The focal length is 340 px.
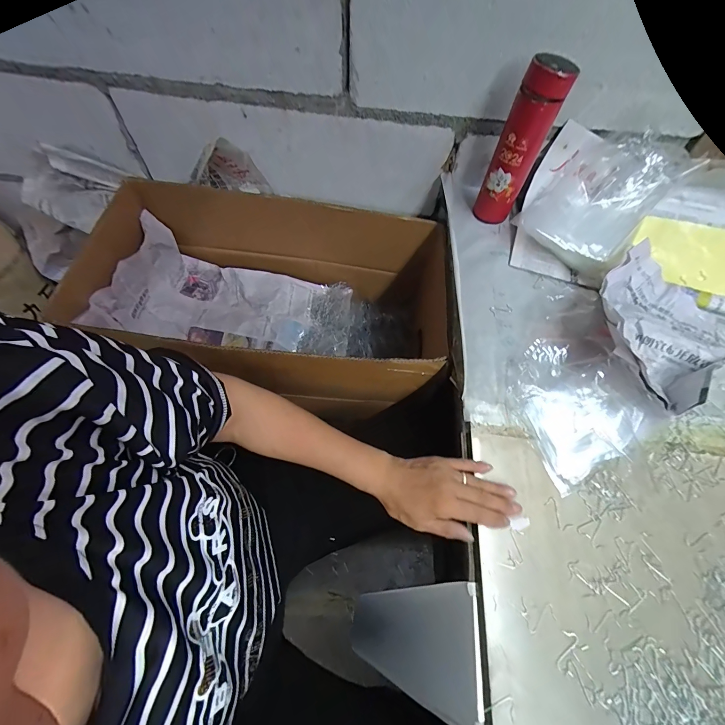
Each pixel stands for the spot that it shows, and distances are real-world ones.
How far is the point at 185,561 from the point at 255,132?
73.3 cm

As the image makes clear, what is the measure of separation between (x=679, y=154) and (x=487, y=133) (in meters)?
0.338

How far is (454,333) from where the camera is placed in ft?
1.732

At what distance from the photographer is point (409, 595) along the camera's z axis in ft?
1.308

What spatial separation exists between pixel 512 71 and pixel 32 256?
3.524 feet

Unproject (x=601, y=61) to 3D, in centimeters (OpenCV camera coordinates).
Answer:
(36.8, -46.3, 52.0)

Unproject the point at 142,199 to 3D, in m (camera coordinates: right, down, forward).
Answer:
(-0.395, -0.294, 0.606)

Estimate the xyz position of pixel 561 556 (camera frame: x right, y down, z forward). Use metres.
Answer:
(0.222, 0.216, 0.376)

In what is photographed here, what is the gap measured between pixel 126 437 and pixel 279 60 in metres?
0.605

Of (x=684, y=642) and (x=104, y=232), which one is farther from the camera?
(x=104, y=232)

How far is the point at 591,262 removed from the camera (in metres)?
0.567

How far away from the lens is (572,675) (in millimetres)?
326

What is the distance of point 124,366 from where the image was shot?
239mm

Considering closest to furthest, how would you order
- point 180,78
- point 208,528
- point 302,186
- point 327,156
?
point 208,528
point 180,78
point 327,156
point 302,186

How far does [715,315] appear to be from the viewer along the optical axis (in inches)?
21.81

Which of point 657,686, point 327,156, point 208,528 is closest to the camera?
point 208,528

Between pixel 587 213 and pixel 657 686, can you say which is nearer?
pixel 657 686

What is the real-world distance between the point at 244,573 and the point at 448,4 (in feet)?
2.657

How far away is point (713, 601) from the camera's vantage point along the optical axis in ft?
1.202

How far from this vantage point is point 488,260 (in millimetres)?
596

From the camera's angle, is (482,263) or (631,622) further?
(482,263)

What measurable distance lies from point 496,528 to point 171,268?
0.757 m

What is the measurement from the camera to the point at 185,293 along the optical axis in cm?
75.2
